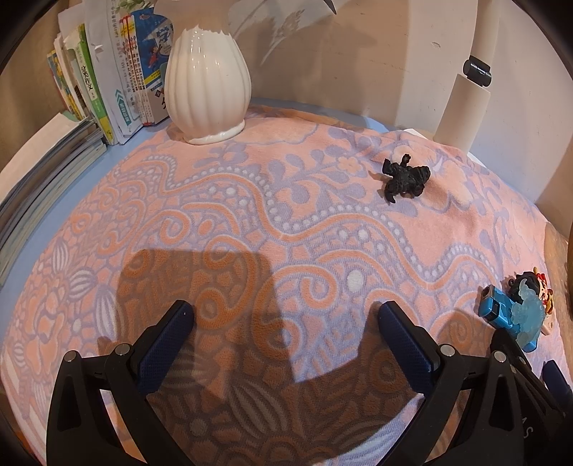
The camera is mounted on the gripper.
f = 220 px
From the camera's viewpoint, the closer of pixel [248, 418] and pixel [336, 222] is pixel [248, 418].
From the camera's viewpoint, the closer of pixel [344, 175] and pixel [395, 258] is pixel [395, 258].
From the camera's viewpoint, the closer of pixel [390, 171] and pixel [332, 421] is pixel [332, 421].
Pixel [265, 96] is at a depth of 12.7 inches.
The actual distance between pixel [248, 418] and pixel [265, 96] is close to 16.2 inches.
